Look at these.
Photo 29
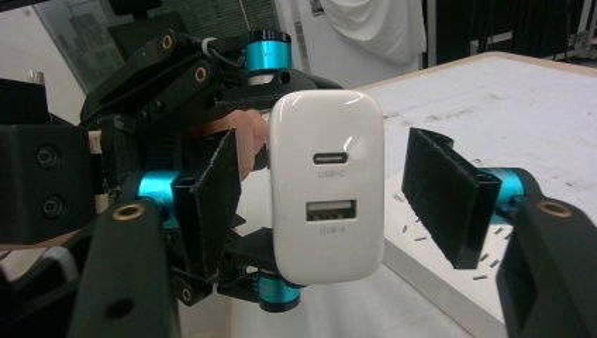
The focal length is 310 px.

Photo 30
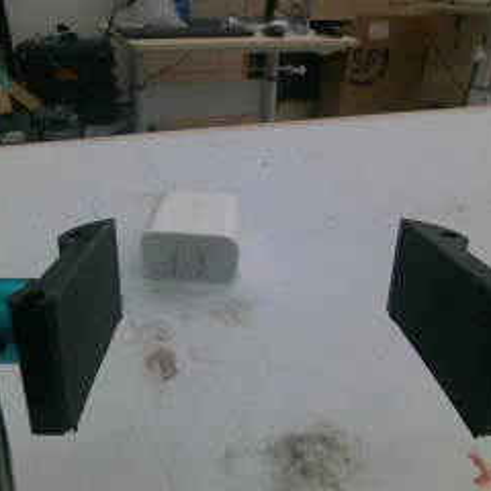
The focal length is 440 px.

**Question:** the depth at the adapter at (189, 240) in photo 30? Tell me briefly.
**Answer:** 210 millimetres or so.

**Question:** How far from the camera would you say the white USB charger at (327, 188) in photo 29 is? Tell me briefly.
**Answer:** Estimated at 78 millimetres.

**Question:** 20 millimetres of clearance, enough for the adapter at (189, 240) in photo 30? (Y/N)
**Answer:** N

